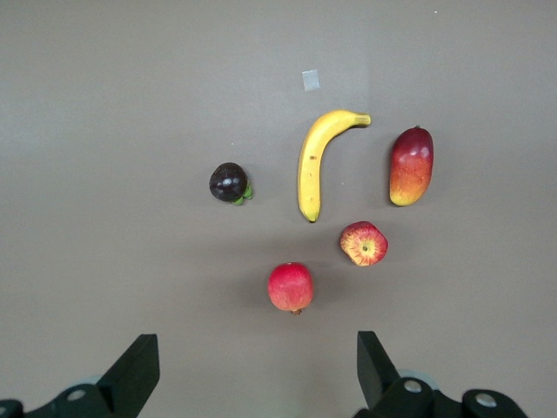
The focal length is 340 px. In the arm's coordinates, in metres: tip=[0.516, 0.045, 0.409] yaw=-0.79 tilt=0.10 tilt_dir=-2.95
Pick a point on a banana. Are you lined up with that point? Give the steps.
Banana: at (337, 121)
Where the gripper would land: (288, 207)
Gap right in the image ≈ 0.077 m
Gap up in the image ≈ 0.138 m
Image right, in the arm's axes = (cos(yaw), sin(yaw)) = (cos(-0.79), sin(-0.79)) = (0.704, -0.710)
Image up, in the arm's axes = (-sin(yaw), cos(yaw)) = (0.710, 0.704)
Move = gap right · image right + gap up · image up = 0.077 · (0.704, -0.710) + 0.138 · (0.710, 0.704) = (0.152, 0.042) m
New position = tip + move = (0.516, 0.045) + (0.152, 0.042) = (0.668, 0.087) m
Length of the move = √(0.152² + 0.042²) = 0.158 m
Lined up (within 0.02 m)? 0.158 ≥ 0.02, so no
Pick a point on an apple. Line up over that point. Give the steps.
Apple: at (364, 243)
Where the gripper would land: (288, 207)
Gap right in the image ≈ 0.118 m
Gap up in the image ≈ -0.048 m
Image right, in the arm's axes = (cos(yaw), sin(yaw)) = (cos(-0.79), sin(-0.79)) = (0.704, -0.710)
Image up, in the arm's axes = (-sin(yaw), cos(yaw)) = (0.710, 0.704)
Move = gap right · image right + gap up · image up = 0.118 · (0.704, -0.710) + (-0.048) · (0.710, 0.704) = (0.049, -0.118) m
New position = tip + move = (0.516, 0.045) + (0.049, -0.118) = (0.565, -0.073) m
Length of the move = √(0.049² + (-0.118)²) = 0.128 m
Lined up before the move (within 0.02 m)? 0.128 ≥ 0.02, so no
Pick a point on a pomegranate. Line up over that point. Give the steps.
Pomegranate: at (291, 283)
Where the gripper would land: (288, 207)
Gap right in the image ≈ 0.005 m
Gap up in the image ≈ -0.110 m
Image right, in the arm's axes = (cos(yaw), sin(yaw)) = (cos(-0.79), sin(-0.79)) = (0.704, -0.710)
Image up, in the arm's axes = (-sin(yaw), cos(yaw)) = (0.710, 0.704)
Move = gap right · image right + gap up · image up = 0.005 · (0.704, -0.710) + (-0.110) · (0.710, 0.704) = (-0.075, -0.081) m
New position = tip + move = (0.516, 0.045) + (-0.075, -0.081) = (0.441, -0.036) m
Length of the move = √((-0.075)² + (-0.081)²) = 0.110 m
Lined up before the move (within 0.02 m)? 0.110 ≥ 0.02, so no
